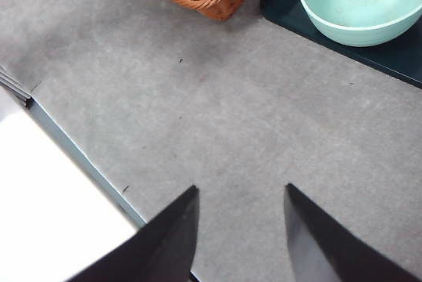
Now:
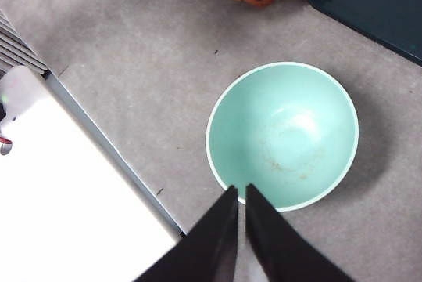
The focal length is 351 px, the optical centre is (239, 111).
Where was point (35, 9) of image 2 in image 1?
[11, 33]
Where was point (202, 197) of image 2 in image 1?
[166, 190]
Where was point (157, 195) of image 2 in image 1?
[123, 192]
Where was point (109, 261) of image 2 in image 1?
[73, 260]
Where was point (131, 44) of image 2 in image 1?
[102, 58]
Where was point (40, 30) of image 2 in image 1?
[15, 52]
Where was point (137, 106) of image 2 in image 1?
[106, 112]
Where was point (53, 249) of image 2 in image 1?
[17, 254]
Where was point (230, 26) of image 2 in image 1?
[193, 38]
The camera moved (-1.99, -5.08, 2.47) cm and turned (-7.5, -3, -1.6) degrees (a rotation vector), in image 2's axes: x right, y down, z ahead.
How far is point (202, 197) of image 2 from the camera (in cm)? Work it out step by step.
Match in image 1: (166, 190)
Lens distortion: small
With the camera's turn undone = (166, 190) rotated by (7.5, 3, 1.6) degrees = (185, 141)
Parallax in y = 141 - 197 = -56 px
Pixels from centre = 141 - 111 = 30 px
Depth = (focal length × move down - pixels from centre × move ahead) / parallax = (351 × (-5.08) - 30 × 2.47) / (-56) = (-1783.08 - 74.1) / (-56) = -1857.18 / (-56) = 33.2 cm
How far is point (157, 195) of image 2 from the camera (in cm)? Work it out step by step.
Match in image 1: (123, 192)
Lens distortion: small
With the camera's turn undone = (123, 192) rotated by (7.5, 3, 1.6) degrees = (144, 141)
Parallax in y = 141 - 195 = -54 px
Pixels from centre = 141 - 111 = 30 px
Depth = (focal length × move down - pixels from centre × move ahead) / parallax = (351 × (-5.08) - 30 × 2.47) / (-54) = (-1783.08 - 74.1) / (-54) = -1857.18 / (-54) = 34.4 cm
